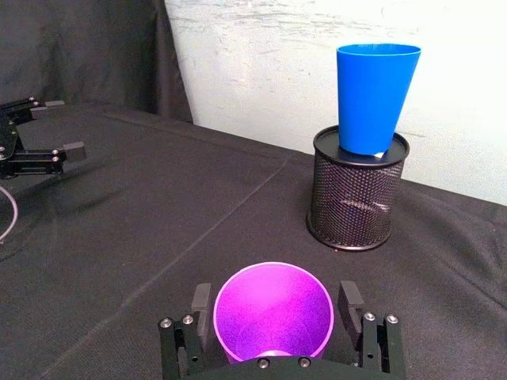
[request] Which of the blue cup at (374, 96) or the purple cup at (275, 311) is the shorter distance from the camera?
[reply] The purple cup
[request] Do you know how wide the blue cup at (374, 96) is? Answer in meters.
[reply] Roughly 0.051 meters
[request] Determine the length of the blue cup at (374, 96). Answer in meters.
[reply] Roughly 0.095 meters
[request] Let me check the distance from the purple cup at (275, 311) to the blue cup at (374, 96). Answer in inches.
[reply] Roughly 6.7 inches
